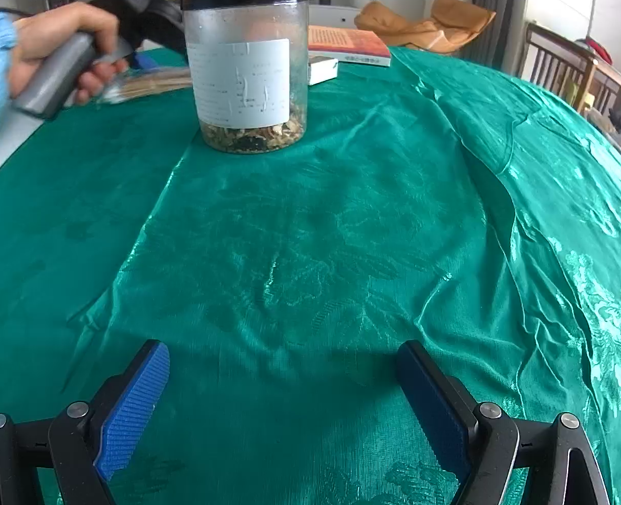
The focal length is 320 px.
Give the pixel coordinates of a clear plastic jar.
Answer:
[250, 68]

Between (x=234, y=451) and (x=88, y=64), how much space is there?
0.27m

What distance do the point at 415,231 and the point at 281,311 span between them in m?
0.09

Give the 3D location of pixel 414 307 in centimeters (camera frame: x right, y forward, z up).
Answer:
(4.7, 13.3, -2.4)

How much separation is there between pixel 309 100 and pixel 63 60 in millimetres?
216

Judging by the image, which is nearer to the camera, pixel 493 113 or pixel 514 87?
pixel 493 113

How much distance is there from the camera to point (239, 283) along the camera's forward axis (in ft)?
0.45

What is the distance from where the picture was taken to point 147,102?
278 millimetres

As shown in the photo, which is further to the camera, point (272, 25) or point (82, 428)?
point (272, 25)

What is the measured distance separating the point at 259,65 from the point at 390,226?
120mm

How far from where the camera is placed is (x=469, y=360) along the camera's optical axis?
11.7 centimetres

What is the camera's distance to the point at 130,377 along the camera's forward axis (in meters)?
0.08

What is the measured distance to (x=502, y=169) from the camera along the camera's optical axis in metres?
0.22

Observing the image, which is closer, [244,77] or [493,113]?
[244,77]

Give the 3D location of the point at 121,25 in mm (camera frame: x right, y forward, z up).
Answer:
(-145, 169, 184)

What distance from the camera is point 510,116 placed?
1.027 ft

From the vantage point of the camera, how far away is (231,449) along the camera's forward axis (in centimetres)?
9.0

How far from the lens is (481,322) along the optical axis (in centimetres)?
12.9
